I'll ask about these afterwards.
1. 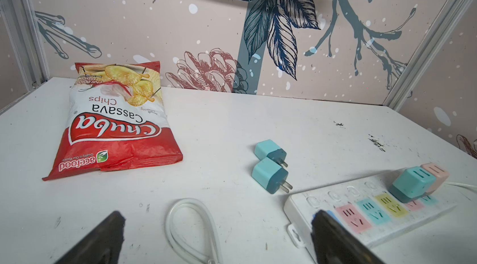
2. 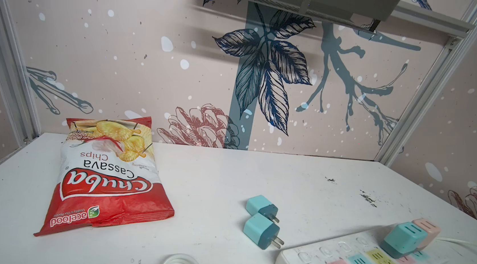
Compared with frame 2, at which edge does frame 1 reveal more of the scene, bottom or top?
Bottom.

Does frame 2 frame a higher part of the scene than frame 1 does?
Yes.

